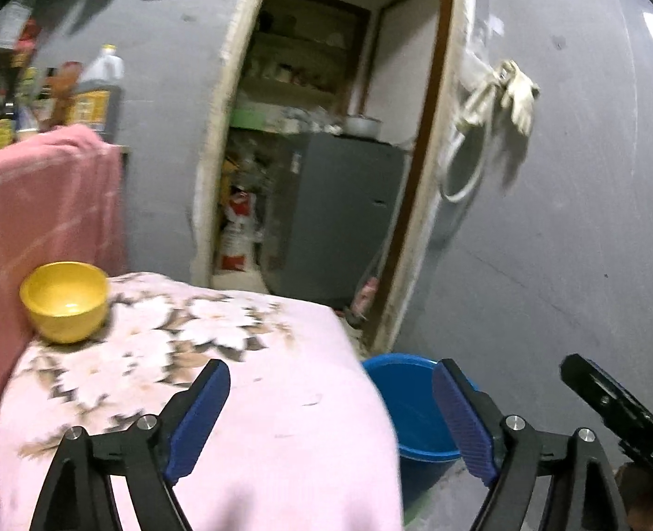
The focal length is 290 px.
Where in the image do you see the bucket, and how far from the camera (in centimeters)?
[415, 415], 55.6 centimeters

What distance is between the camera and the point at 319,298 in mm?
1410

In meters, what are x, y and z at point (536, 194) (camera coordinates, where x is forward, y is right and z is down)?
(0.647, 0.605, -0.217)

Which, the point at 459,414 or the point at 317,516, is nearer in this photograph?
the point at 459,414

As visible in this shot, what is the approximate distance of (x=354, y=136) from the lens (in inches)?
49.12

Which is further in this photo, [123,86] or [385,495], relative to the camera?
[123,86]

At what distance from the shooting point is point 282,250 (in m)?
1.313

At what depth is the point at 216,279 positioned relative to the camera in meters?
1.572

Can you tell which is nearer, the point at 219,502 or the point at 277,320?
the point at 219,502

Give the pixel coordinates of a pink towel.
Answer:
(32, 204)

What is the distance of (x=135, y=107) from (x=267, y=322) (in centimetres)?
65.3

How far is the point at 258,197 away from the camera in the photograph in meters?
1.698

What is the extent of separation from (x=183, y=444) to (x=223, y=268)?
5.705ft

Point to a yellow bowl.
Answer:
(65, 300)

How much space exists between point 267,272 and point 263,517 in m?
1.444

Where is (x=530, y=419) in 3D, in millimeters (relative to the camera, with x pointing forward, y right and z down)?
(582, 595, 434)

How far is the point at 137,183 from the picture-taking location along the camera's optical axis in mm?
612

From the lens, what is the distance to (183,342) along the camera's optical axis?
324 millimetres

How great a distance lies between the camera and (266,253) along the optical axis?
5.187 ft

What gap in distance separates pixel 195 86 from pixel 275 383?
0.710m
